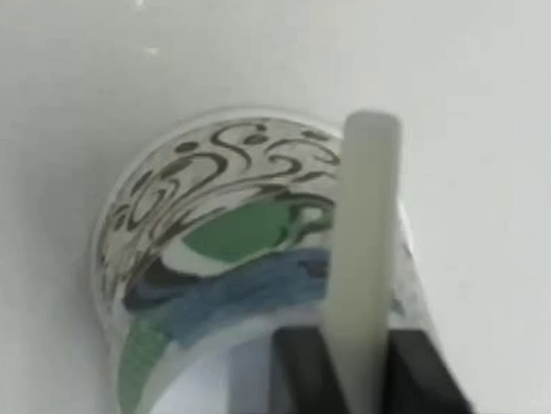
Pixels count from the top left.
Operator: Quick one: depth of the thin pale utensil at (363, 247)? Roughly is fine.
Robot: 6 inches
Operator: Now find how far the thin pale utensil at (363, 247) is from point (463, 146). Roughly is fine.
Robot: 5 inches
Operator: From this vantage point, how far off is the cup at (225, 221)? Roughly is fine.
Robot: 9 inches
